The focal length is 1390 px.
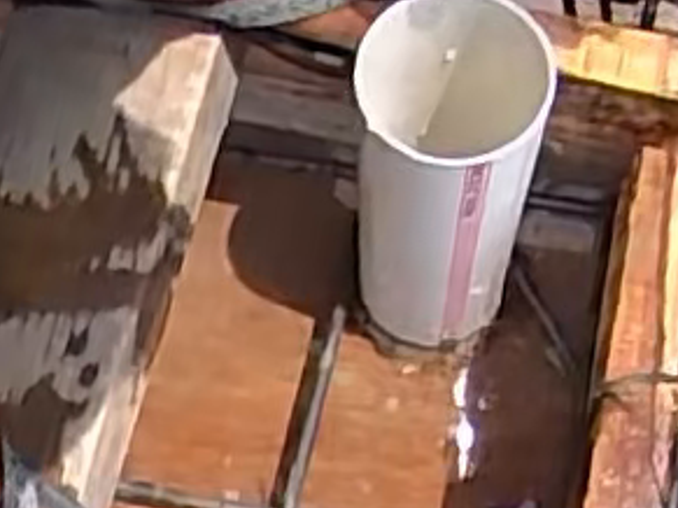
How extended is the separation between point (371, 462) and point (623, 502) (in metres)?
0.237

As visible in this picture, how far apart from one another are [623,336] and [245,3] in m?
0.240

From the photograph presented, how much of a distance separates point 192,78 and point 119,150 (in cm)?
4.9

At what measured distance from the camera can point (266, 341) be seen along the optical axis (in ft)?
2.888

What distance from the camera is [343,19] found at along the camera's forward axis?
2.183 ft

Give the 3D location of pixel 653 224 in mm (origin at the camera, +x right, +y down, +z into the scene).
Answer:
(156, -14, 691)

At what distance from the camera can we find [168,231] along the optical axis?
2.099ft

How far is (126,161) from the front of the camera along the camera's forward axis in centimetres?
64.7

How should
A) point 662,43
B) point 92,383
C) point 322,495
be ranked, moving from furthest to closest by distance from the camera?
point 322,495, point 662,43, point 92,383

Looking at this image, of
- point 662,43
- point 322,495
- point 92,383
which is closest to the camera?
point 92,383

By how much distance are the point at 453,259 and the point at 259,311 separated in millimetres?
206

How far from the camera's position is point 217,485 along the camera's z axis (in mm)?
846

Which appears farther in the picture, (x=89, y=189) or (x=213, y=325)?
(x=213, y=325)

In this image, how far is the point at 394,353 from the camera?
860 mm

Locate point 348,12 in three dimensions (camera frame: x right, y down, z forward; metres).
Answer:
(0.004, -0.114, 0.665)

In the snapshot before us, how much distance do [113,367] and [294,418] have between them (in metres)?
0.261

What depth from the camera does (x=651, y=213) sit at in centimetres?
69.5

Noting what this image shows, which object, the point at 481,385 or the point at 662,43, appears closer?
the point at 662,43

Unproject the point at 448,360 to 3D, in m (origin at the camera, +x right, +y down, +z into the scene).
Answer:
(0.069, 0.066, 0.871)

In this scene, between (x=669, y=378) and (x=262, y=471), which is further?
(x=262, y=471)

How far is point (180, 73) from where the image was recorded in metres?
0.661

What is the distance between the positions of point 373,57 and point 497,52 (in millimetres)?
82

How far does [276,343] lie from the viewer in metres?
0.879
